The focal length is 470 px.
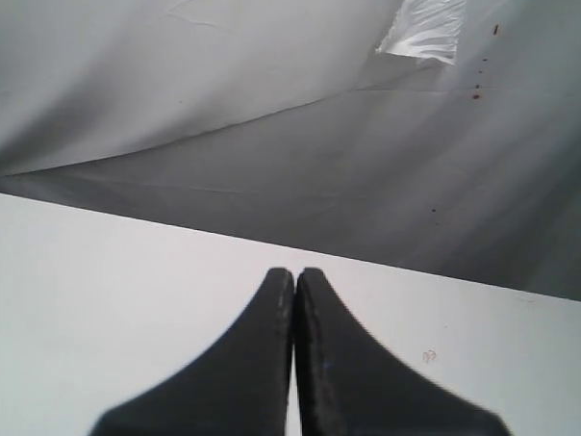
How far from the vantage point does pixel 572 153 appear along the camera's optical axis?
0.821m

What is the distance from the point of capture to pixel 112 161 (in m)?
1.001

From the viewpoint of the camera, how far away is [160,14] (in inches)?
30.32

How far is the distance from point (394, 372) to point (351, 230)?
966 mm

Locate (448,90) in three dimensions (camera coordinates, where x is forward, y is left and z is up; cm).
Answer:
(79.6, -26.7, 21.5)

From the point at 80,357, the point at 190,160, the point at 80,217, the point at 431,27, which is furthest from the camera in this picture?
the point at 190,160

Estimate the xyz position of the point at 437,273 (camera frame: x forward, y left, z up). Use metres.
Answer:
(1.068, -0.326, -0.123)

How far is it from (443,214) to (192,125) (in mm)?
531

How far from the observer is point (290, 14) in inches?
29.26

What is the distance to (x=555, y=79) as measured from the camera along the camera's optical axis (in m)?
0.750

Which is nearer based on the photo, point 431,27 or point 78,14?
point 431,27

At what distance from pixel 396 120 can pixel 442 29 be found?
0.590 feet

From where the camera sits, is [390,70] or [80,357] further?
[390,70]

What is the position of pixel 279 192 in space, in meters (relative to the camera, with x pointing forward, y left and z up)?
(0.988, 0.023, 0.052)

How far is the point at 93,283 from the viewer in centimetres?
66.7

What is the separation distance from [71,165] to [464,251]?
0.851 meters

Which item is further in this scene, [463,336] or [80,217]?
[80,217]

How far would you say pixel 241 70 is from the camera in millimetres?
818

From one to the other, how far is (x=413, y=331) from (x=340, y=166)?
1.316 feet

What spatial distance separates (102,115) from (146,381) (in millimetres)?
560

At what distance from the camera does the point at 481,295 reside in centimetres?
66.2

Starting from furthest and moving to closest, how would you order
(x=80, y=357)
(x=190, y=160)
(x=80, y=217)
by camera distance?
(x=190, y=160), (x=80, y=217), (x=80, y=357)

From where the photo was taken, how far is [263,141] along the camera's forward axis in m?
0.915
